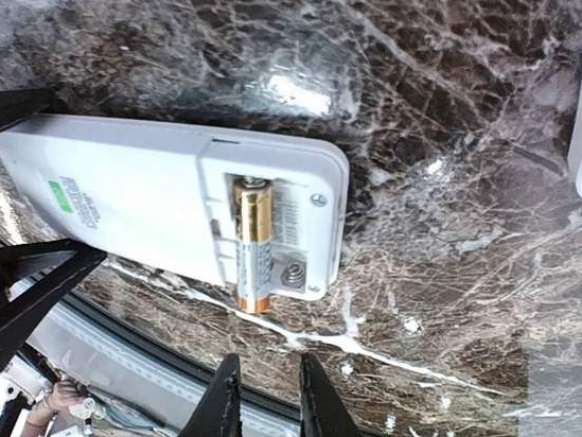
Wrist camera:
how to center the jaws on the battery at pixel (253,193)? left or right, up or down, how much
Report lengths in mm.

Move the gripper 4 millimetres left and 47 millimetres up.

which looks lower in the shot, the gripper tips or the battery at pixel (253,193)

The gripper tips are lower in the shot.

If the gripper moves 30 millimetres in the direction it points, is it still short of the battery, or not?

No

